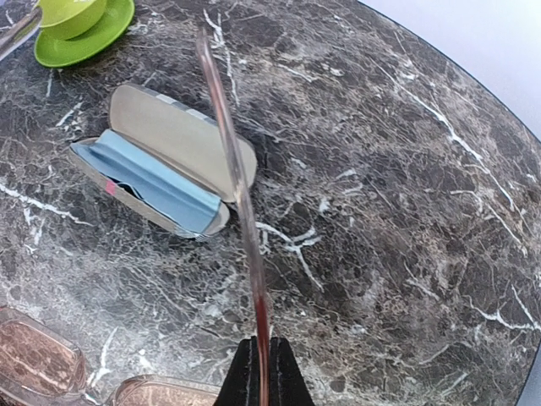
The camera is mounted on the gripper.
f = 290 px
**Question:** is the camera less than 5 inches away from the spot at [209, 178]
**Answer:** no

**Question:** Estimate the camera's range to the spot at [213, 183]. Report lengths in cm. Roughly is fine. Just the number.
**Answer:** 25

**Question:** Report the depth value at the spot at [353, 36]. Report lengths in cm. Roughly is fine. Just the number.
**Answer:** 33

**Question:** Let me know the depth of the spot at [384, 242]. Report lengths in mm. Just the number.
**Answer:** 262

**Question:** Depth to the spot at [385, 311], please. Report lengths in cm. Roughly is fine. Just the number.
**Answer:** 24

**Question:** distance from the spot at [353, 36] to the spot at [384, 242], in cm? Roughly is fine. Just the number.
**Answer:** 27

